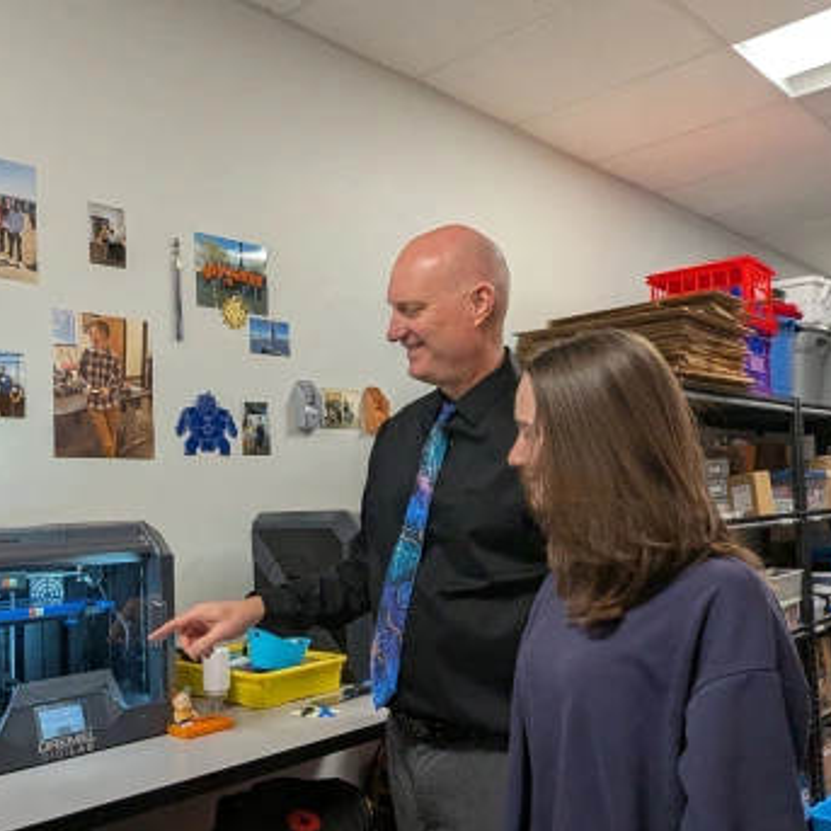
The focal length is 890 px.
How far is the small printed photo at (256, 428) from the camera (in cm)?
247.7
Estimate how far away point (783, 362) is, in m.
3.639
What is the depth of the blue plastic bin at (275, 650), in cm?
210.3
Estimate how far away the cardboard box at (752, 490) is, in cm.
351.0
